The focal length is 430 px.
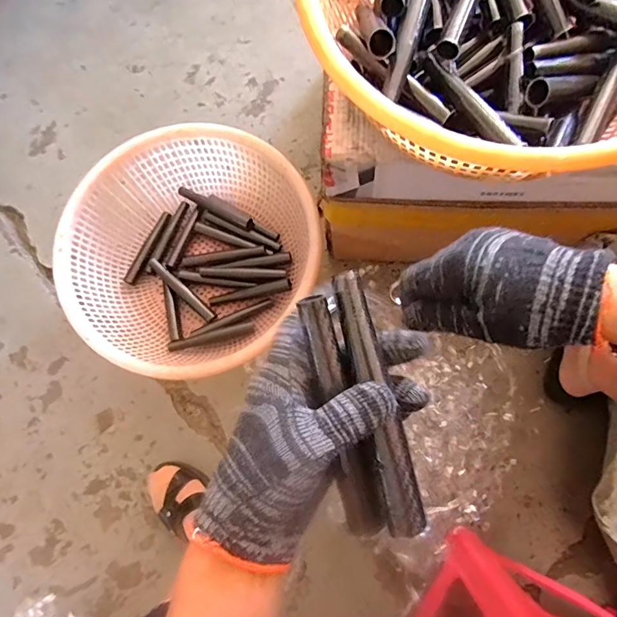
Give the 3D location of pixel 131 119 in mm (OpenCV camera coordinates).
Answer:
(-344, -367, 872)

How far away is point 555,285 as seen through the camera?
0.23m

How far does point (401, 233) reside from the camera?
2.098ft

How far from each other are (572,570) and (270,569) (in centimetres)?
62.3

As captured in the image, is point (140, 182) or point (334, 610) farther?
point (140, 182)

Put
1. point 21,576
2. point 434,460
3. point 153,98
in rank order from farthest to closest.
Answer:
point 153,98
point 21,576
point 434,460

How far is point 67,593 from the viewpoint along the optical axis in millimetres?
668

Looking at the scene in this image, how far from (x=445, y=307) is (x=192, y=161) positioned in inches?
24.58

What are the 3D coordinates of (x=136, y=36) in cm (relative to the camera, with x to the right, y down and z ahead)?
(-34.7, -55.0, 91.5)

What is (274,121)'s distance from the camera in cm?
85.0

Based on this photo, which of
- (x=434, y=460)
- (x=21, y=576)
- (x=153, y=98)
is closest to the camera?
(x=434, y=460)

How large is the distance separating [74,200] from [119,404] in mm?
342

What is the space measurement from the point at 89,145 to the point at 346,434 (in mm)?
880

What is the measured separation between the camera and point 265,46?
897 millimetres

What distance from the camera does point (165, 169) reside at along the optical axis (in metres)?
0.77

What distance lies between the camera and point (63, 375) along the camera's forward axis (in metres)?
0.77

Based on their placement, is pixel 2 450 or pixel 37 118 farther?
pixel 37 118

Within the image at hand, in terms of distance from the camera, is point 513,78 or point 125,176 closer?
point 513,78

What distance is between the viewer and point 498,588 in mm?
467

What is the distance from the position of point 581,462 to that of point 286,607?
0.52 metres

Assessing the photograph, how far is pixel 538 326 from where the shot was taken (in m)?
0.24

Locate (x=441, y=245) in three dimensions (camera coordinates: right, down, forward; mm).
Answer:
(207, -97, 653)

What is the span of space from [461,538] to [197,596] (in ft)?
1.69
